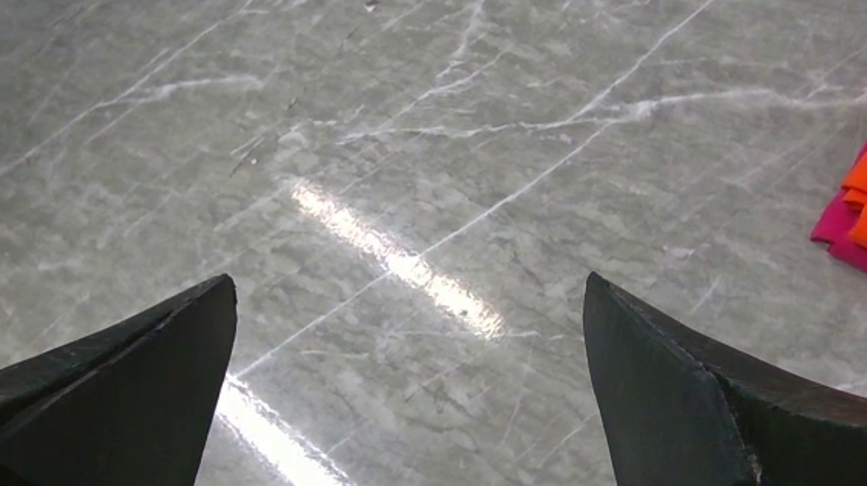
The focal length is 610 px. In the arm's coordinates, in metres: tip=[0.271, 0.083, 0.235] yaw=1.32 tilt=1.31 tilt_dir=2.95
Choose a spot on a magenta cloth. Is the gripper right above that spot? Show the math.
Magenta cloth: pixel (837, 220)
Where the gripper would land: (507, 406)
Gap right in the picture ≈ 0.192 m
Gap up in the picture ≈ 0.096 m
Picture right, in the arm's axes = (cos(yaw), sin(yaw)) = (cos(1.32), sin(1.32)) = (0.248, 0.969)
Picture up, in the arm's axes = (-sin(yaw), cos(yaw)) = (-0.969, 0.248)
Move = gap right * picture right + gap up * picture up = 0.192 * (0.248, 0.969) + 0.096 * (-0.969, 0.248) = (-0.045, 0.210) m
New position = tip + move = (0.271, 0.083) + (-0.045, 0.210) = (0.226, 0.293) m
Length of the move = sqrt((-0.045)^2 + 0.210^2) = 0.215 m
Lined up (within 0.02 m)? 0.215 >= 0.02, so no
